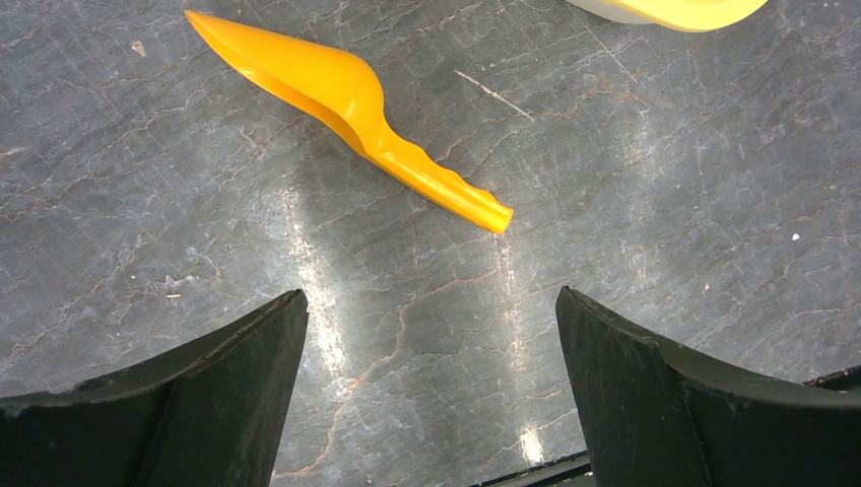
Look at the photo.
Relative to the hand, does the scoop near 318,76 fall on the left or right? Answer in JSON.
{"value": "left"}

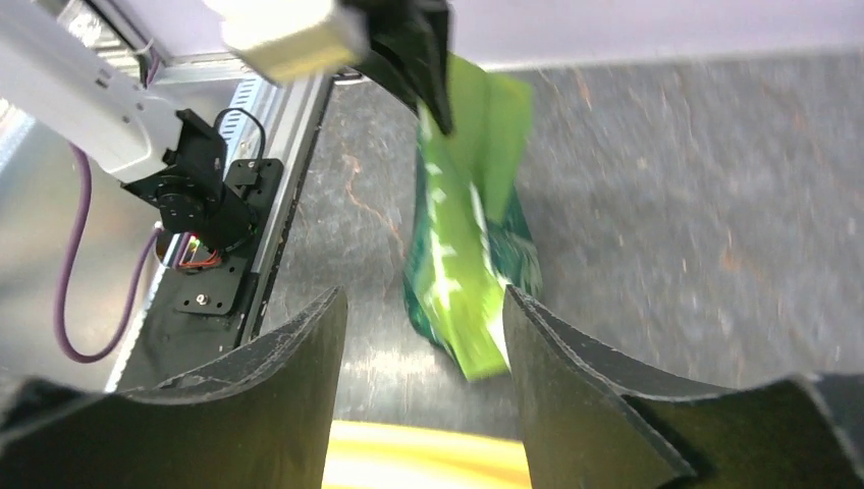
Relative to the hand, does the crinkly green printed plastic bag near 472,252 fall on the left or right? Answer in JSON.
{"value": "right"}

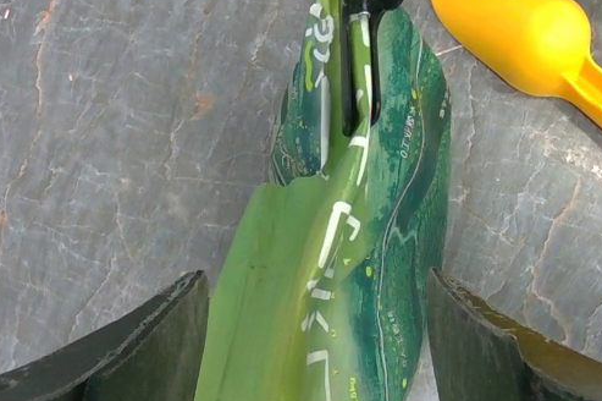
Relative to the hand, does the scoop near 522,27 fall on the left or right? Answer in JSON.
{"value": "right"}

